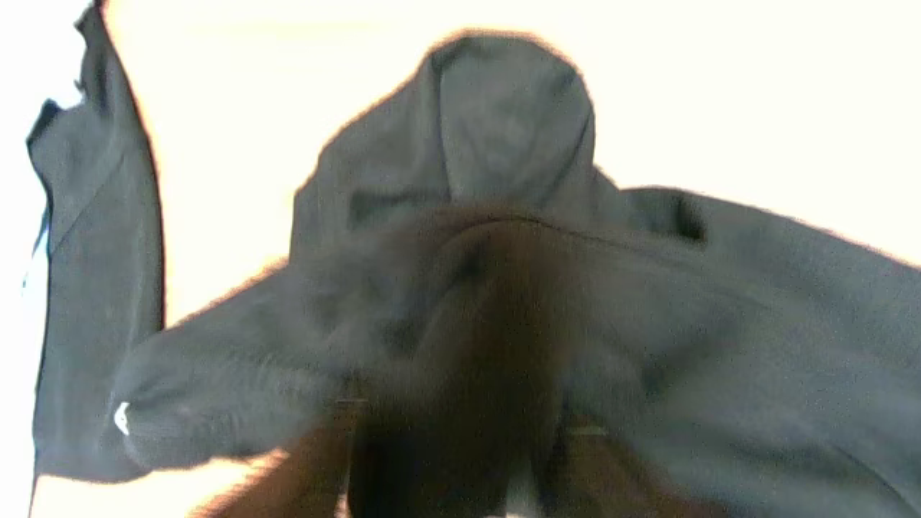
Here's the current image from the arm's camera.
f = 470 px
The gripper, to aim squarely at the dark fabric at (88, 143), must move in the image up.
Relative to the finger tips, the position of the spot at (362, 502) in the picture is lower.
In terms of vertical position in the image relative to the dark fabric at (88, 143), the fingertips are further down.
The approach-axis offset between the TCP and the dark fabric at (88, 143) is 7.3 inches.
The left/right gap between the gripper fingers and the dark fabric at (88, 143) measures 8.1 inches to the left.
